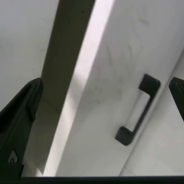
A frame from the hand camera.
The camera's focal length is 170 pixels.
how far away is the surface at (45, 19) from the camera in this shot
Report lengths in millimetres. 140mm.
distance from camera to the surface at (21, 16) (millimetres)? 124mm.
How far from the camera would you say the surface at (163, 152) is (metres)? 0.599m.
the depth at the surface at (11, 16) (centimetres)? 12.0cm.
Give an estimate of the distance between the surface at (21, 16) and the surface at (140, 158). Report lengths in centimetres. 64.4cm.
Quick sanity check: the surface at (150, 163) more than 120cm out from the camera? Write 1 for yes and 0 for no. 0
